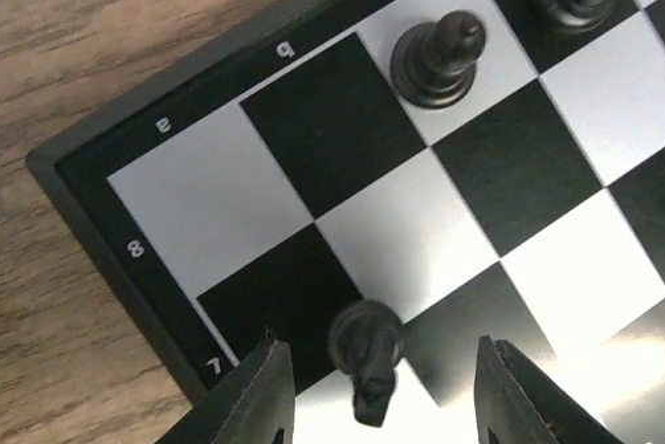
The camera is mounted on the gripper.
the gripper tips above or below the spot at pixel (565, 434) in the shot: Above.
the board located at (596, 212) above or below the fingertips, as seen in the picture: Above.
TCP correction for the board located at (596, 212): Right: 51 millimeters, up: 12 millimeters.
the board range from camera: 126 millimeters.
